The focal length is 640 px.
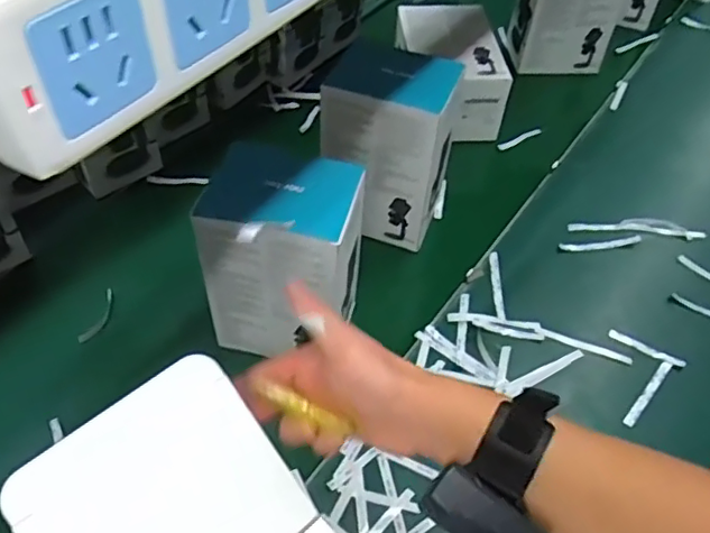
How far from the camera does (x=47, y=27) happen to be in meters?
0.152

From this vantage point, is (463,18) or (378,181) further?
(463,18)

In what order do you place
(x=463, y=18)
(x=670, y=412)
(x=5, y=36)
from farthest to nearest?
(x=463, y=18), (x=670, y=412), (x=5, y=36)

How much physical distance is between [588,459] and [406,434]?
0.106 meters

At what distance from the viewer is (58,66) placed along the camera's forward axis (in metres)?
0.159

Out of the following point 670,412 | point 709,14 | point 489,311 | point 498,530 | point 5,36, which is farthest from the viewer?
point 709,14

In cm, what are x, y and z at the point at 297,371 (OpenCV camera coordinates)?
(-3.9, 7.1, 42.5)

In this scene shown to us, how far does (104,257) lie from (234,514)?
67.9 cm

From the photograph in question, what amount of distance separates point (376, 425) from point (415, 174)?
1.484ft

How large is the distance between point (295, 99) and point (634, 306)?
645mm

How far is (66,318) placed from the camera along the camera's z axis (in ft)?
2.575

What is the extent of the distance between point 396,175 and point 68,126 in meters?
0.661

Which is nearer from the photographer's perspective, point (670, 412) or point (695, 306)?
point (670, 412)

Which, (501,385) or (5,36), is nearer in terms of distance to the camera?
(5,36)

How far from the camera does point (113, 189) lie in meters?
0.939

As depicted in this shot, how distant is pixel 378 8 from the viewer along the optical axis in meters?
1.285

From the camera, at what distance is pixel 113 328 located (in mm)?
820

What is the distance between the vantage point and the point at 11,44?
0.146m

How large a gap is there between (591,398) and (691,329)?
178 mm

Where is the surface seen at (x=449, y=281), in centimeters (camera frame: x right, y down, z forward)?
(16.8, 2.7, 114.5)

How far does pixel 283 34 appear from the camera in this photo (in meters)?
1.051

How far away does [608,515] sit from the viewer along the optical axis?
0.360 m

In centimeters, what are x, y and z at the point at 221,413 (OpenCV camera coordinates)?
(-8.8, 9.7, 41.4)
